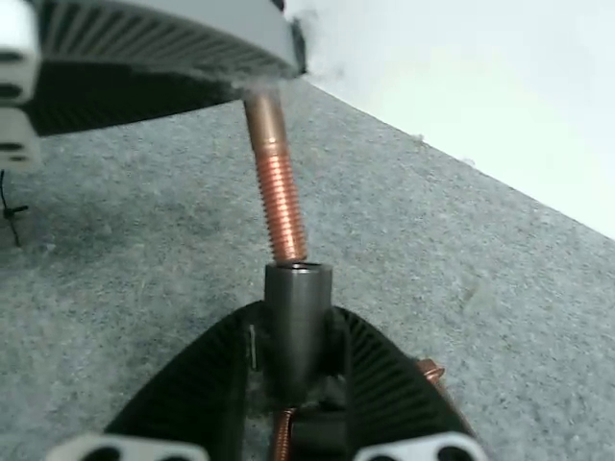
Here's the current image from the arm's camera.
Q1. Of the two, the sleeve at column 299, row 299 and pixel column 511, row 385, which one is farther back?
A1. pixel column 511, row 385

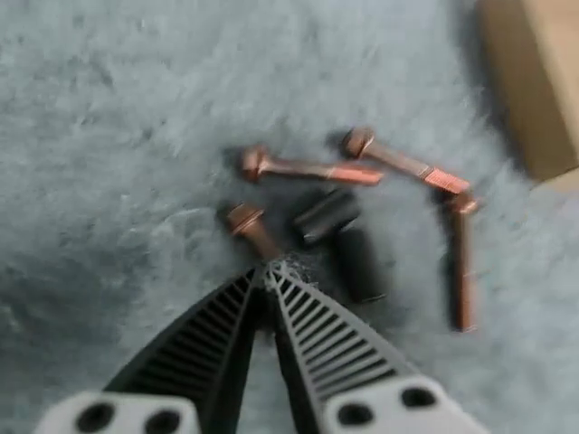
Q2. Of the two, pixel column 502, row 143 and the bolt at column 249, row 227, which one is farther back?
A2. pixel column 502, row 143

